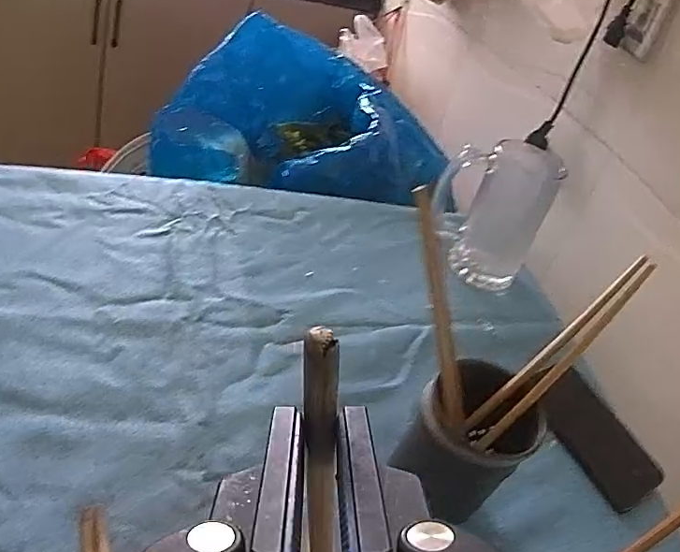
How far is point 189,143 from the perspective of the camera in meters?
0.783

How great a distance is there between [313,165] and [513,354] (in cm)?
33.8

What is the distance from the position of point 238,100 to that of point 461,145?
17.57 inches

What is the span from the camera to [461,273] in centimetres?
63.4

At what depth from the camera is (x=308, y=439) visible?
11.9 centimetres

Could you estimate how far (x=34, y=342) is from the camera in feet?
1.298

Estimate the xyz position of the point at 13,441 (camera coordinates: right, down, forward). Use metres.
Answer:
(-0.217, 0.111, 0.329)

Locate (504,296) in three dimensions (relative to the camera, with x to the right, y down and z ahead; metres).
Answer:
(0.184, 0.022, 0.625)

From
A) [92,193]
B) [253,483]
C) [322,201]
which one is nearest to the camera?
[253,483]

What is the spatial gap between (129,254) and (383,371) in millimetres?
253

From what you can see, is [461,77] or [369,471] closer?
[369,471]

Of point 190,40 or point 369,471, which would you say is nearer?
point 369,471

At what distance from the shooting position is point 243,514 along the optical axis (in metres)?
0.088

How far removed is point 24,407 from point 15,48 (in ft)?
4.216

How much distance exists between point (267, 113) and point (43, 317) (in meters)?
0.554

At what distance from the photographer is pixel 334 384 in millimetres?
119

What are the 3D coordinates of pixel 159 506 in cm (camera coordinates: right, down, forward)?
(-11.4, 14.7, 33.2)

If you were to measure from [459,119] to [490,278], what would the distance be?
1.736 ft

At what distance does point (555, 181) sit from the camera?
549 millimetres

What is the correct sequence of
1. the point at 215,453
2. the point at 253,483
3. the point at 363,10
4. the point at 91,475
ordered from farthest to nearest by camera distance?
the point at 363,10, the point at 215,453, the point at 91,475, the point at 253,483

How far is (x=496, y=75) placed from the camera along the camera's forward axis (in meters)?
0.942

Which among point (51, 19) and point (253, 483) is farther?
point (51, 19)

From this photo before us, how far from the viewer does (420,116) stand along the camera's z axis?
1210 mm
